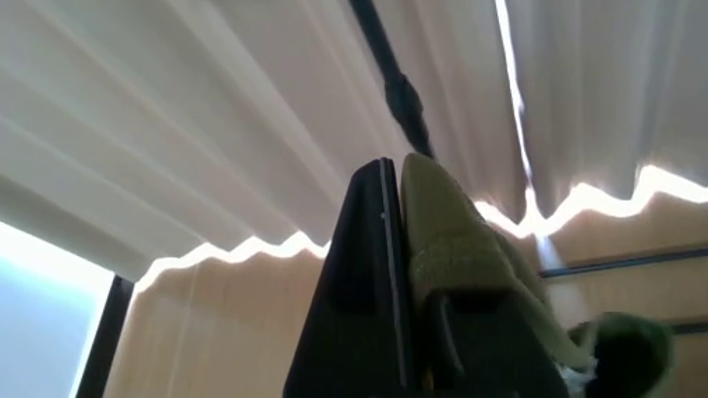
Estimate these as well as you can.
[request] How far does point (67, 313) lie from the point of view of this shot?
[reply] About 1434 mm.
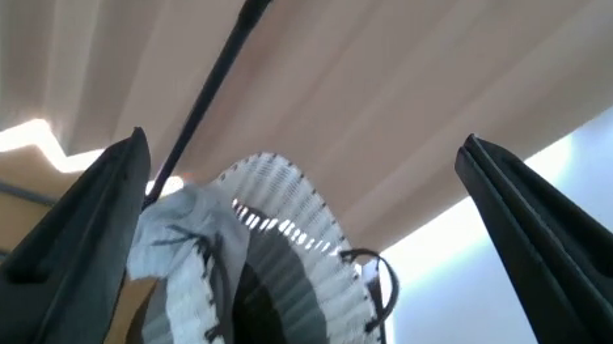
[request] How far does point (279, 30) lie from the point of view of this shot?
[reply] About 885 mm.
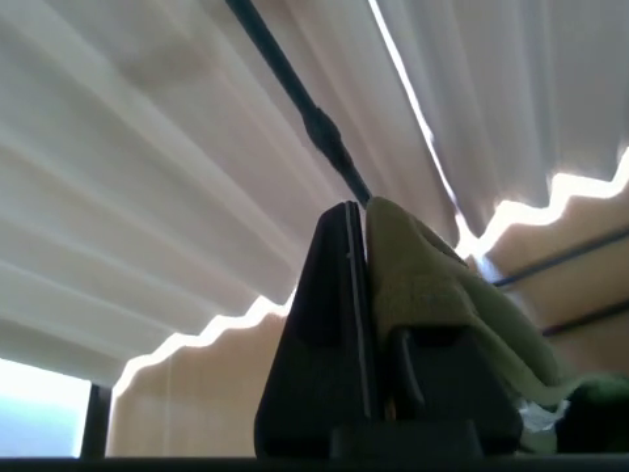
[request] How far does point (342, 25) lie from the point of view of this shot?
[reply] About 681 mm.
